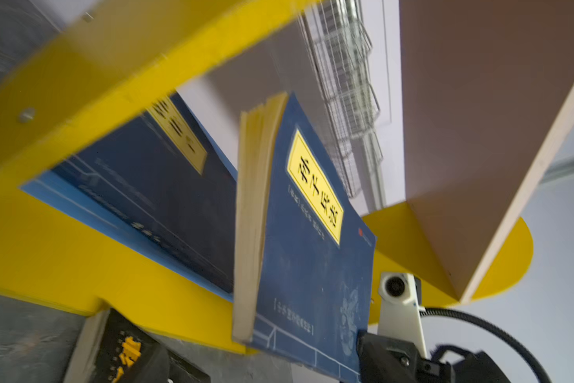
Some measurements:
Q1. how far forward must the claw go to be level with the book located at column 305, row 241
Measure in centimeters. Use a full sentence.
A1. The remaining forward travel before the fingers are even with the book located at column 305, row 241 is 6.5 centimeters.

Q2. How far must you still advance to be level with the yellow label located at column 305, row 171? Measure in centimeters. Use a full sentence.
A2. Along the tool axis, the yellow label located at column 305, row 171 sits beyond the tool tip by 8.8 centimeters.

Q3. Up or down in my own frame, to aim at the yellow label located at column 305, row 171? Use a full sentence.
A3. In the camera picture, the vertical way to aim at the yellow label located at column 305, row 171 is up.

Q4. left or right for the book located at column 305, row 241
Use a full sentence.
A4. The lateral correction needed for the book located at column 305, row 241 is to the right.

